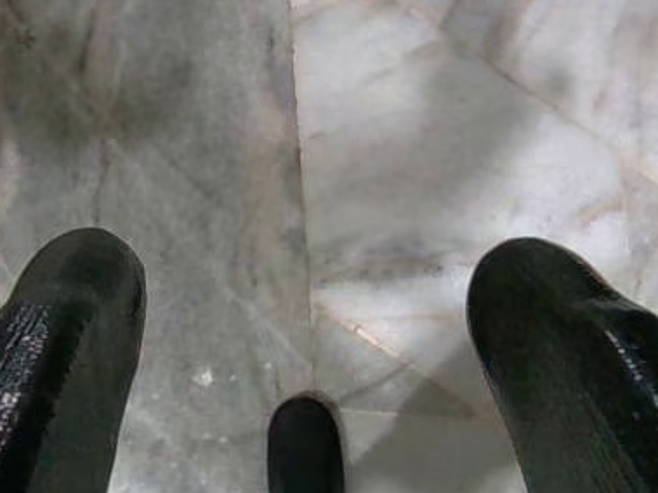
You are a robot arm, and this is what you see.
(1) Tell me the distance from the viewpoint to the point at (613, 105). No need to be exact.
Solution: around 75 centimetres
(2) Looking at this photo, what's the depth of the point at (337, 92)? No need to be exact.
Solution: around 73 centimetres
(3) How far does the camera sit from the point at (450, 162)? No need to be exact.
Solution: around 73 centimetres
